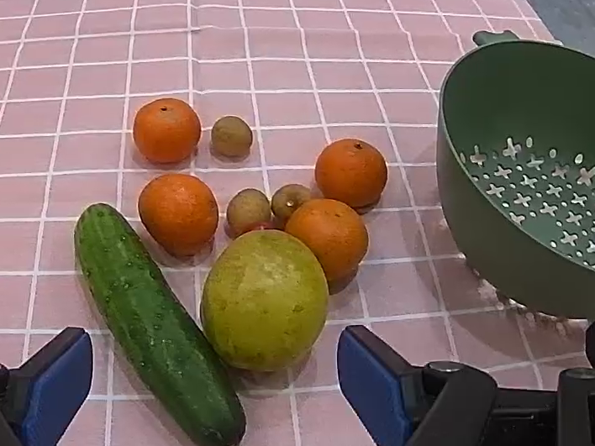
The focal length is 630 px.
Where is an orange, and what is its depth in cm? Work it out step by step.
Pixel: (176, 207)
Opposite edges: (154, 179), (205, 244)
Apparent size = √((205 - 154)² + (244 - 179)²) = 83 px
Real size ≈ 4.5 cm
Distance from the camera = focal length × real size / apparent size = 630 × 4.5 / 83 = 34.2 cm
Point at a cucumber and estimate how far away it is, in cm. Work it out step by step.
Pixel: (161, 340)
Opposite edges: (123, 351), (185, 311)
Apparent size = √((185 - 123)² + (351 - 311)²) = 74 px
Real size ≈ 3.6 cm
Distance from the camera = focal length × real size / apparent size = 630 × 3.6 / 74 = 30.6 cm
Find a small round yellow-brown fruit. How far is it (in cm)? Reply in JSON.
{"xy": [232, 139], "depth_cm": 40.2}
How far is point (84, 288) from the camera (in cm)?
34.4
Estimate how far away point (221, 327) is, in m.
0.28
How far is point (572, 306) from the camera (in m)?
0.28
